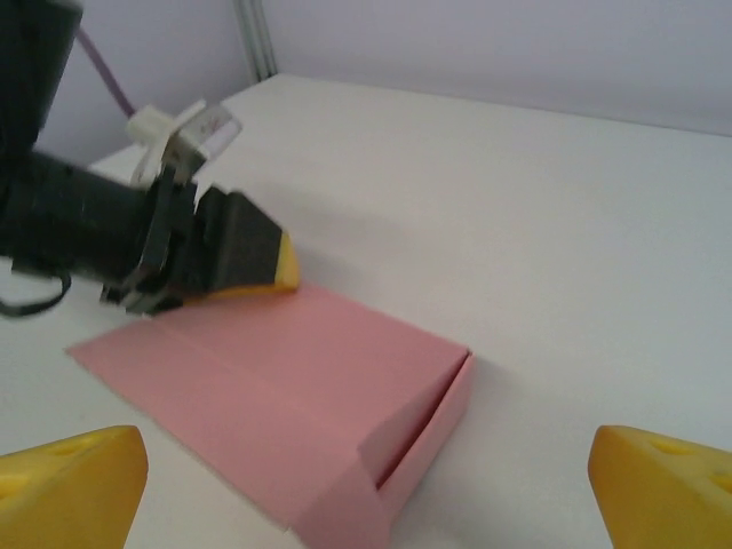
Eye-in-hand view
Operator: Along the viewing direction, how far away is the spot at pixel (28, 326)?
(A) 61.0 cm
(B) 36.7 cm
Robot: B
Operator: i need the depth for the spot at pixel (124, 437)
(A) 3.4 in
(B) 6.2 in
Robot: A
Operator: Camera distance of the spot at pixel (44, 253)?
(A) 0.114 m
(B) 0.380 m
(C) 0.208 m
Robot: C
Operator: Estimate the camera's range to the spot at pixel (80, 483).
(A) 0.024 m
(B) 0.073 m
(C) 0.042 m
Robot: B
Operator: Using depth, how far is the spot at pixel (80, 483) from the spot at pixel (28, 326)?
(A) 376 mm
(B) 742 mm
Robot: A
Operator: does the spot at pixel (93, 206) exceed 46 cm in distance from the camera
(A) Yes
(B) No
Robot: B
